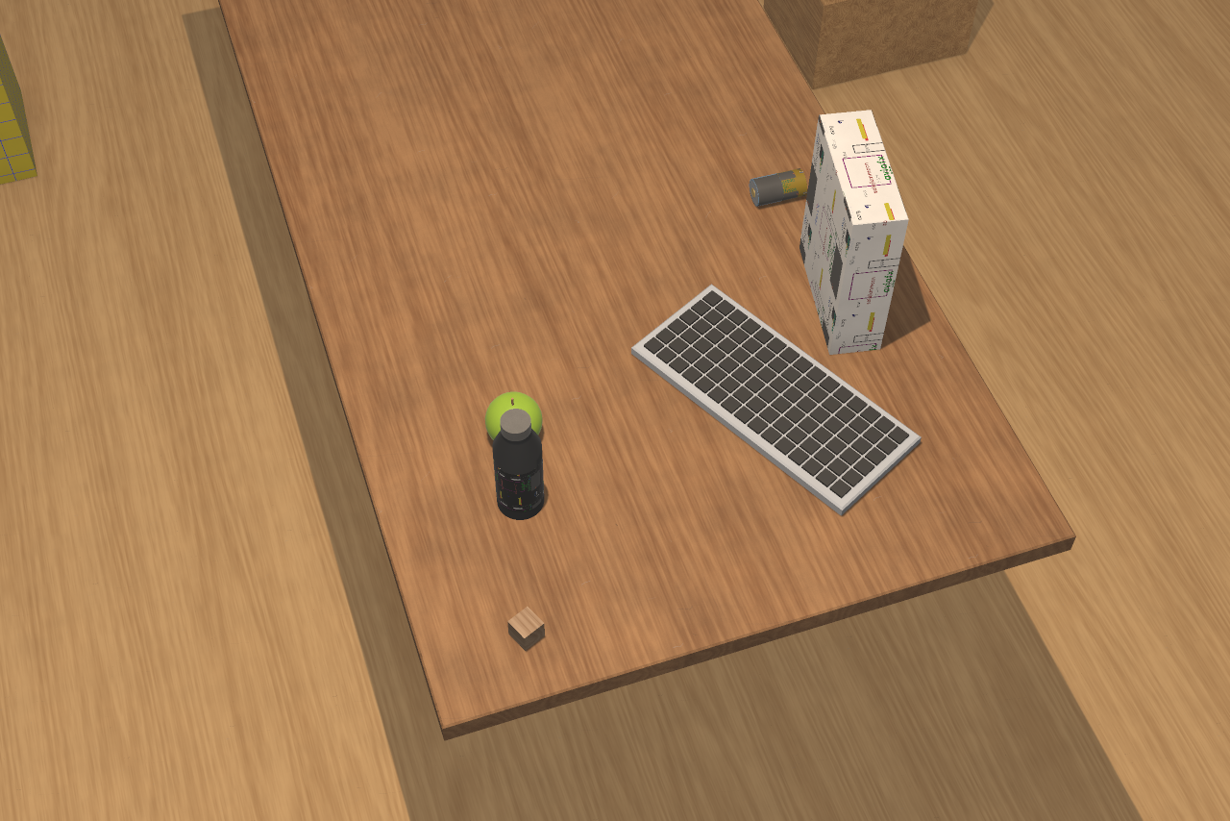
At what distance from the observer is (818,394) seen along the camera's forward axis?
5.881 ft

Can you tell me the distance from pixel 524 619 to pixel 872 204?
54.4 centimetres

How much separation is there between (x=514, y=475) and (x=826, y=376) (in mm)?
380

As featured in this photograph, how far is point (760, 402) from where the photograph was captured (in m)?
1.786

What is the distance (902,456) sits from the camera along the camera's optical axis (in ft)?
5.764

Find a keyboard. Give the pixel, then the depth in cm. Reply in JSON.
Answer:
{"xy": [776, 398], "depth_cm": 179.3}

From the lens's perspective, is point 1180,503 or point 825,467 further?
point 1180,503

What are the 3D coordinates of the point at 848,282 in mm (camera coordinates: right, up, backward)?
(244, 134, -1748)

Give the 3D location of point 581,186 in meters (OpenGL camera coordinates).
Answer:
(-0.040, 0.268, -1.995)

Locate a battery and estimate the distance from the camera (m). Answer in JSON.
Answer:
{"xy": [777, 186], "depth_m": 1.957}

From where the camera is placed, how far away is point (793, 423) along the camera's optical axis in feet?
5.818

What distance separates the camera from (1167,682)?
99.30 inches

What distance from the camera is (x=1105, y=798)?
7.908 ft

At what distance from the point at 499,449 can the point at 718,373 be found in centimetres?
29.4

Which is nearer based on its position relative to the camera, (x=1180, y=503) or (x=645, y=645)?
(x=645, y=645)

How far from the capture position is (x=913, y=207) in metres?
3.098

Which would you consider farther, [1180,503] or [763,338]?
[1180,503]

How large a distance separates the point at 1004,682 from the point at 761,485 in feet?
3.115

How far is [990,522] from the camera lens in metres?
1.718
